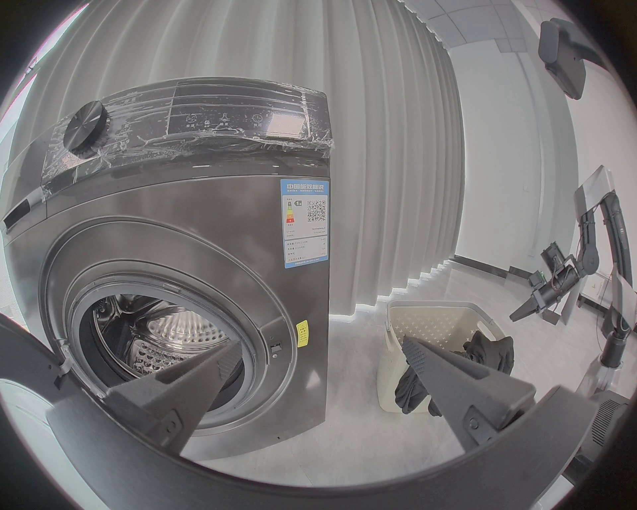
The additional distance from the camera to pixel (321, 109), beyond pixel (197, 217), is 24 millimetres.
The scene depth at pixel (287, 164) is 182 millimetres.
The depth of pixel (475, 272) is 1550 millimetres.
By my estimate, pixel (296, 412) is 336 millimetres from the camera.
Looking through the camera, pixel (226, 223) is about 171 millimetres away.
